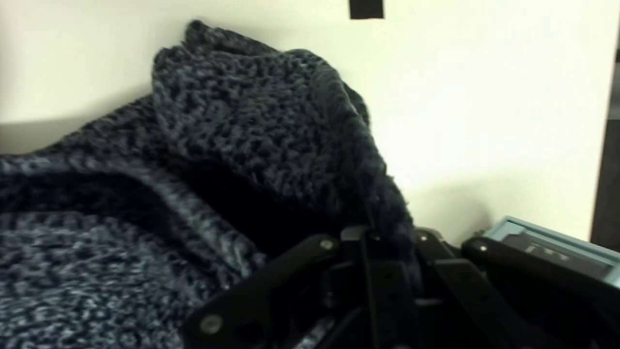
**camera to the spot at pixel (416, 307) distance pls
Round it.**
approx. 0.09 meters

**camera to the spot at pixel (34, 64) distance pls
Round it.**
approx. 0.31 meters

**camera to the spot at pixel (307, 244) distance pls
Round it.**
approx. 0.12 meters

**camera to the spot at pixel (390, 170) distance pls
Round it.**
approx. 0.49 meters

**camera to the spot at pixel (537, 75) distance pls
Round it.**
approx. 0.57 meters

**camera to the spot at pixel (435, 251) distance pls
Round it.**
approx. 0.12 meters

